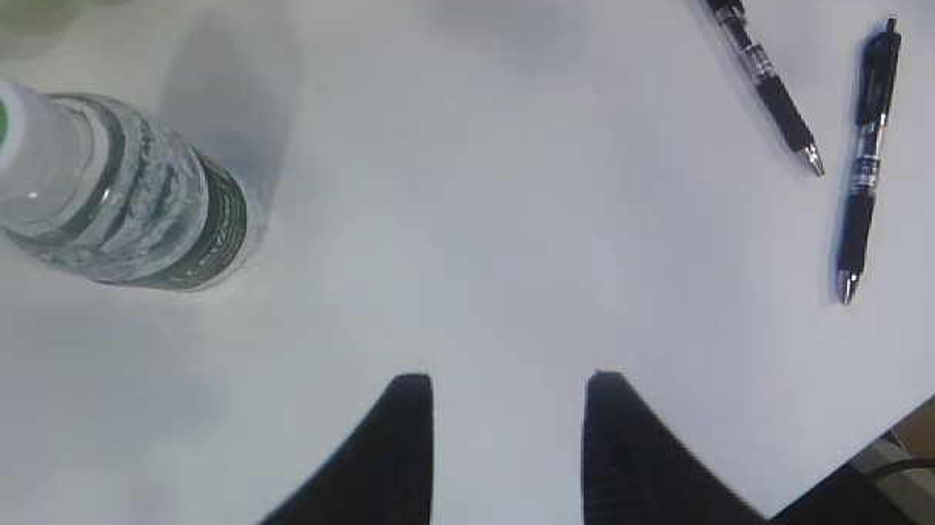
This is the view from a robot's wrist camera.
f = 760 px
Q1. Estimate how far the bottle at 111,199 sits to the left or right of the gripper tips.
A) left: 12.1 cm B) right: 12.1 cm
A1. A

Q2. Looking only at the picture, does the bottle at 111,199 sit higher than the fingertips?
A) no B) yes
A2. B

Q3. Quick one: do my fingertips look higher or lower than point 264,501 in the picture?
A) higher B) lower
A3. A

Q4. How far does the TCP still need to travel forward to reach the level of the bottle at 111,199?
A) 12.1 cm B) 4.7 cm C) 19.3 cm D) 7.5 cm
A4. A

